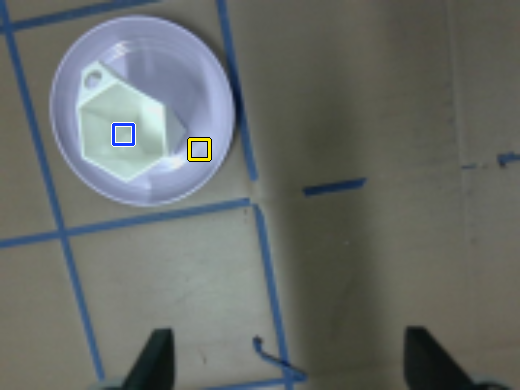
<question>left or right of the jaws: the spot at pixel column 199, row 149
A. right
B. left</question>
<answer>B.</answer>
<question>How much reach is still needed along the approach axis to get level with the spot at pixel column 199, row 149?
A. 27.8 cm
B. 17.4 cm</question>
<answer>A.</answer>
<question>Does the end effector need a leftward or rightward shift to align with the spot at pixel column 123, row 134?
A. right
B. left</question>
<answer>B.</answer>
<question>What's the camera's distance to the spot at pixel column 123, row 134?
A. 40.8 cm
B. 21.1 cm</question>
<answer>A.</answer>
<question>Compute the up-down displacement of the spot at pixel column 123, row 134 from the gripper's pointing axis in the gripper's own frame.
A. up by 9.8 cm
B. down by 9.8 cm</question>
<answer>A.</answer>
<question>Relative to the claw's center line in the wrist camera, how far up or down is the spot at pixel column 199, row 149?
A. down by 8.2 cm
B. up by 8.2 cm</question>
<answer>B.</answer>
